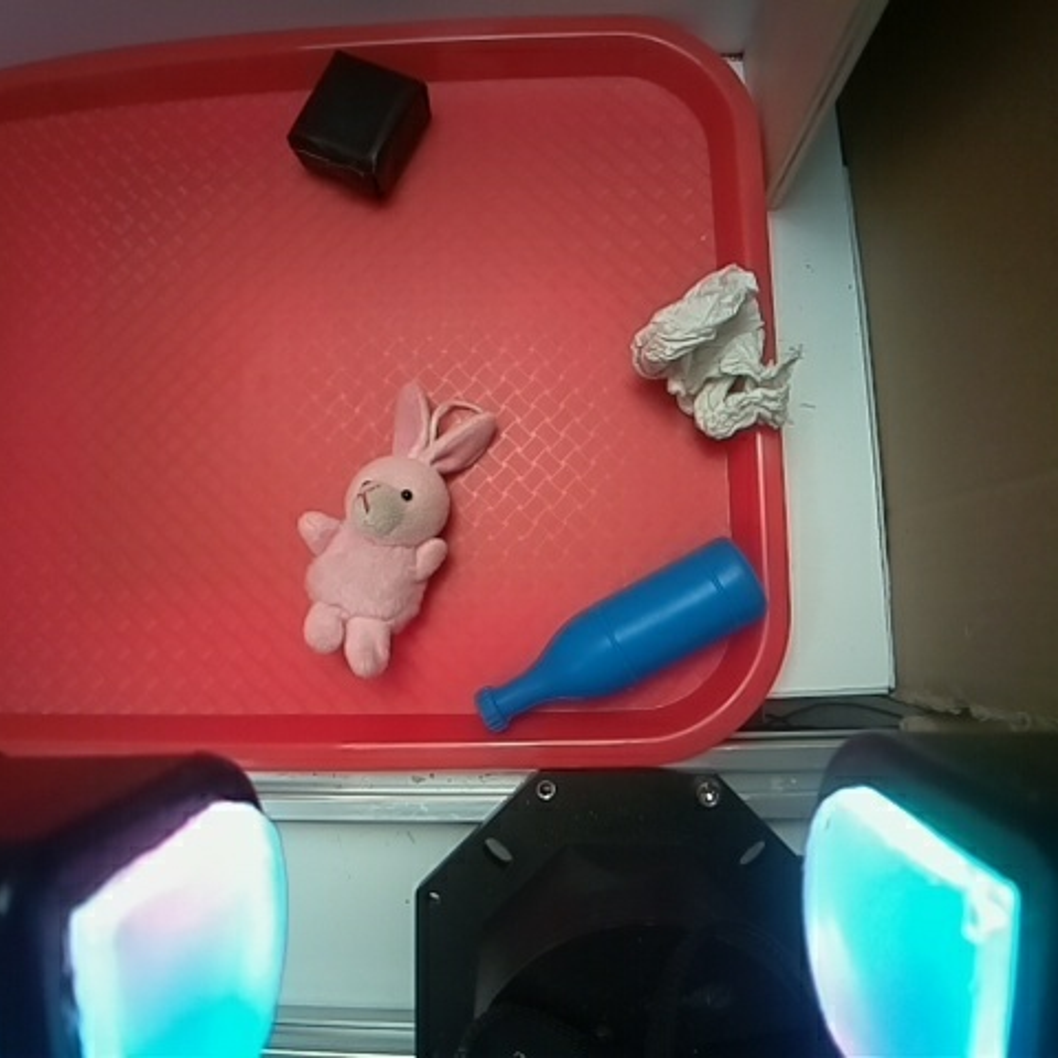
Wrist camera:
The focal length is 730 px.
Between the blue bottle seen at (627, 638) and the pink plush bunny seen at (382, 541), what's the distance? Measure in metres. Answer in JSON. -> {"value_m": 0.09}
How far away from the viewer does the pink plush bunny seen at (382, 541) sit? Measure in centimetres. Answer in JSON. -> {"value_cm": 24}
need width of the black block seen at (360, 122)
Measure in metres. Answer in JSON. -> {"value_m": 0.04}
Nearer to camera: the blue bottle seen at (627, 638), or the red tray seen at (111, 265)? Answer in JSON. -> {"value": "blue bottle"}
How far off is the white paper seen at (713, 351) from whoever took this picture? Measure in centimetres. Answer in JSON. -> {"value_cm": 25}
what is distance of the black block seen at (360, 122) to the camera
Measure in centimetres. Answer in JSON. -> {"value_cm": 27}
